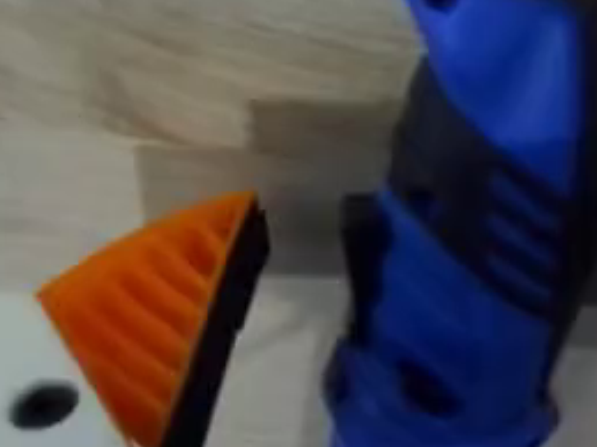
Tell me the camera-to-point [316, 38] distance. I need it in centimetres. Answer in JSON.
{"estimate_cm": 18.9}
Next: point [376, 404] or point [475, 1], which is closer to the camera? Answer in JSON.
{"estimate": "point [475, 1]"}
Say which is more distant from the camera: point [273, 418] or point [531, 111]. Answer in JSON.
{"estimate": "point [273, 418]"}
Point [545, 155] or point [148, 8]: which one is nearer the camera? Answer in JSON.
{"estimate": "point [545, 155]"}
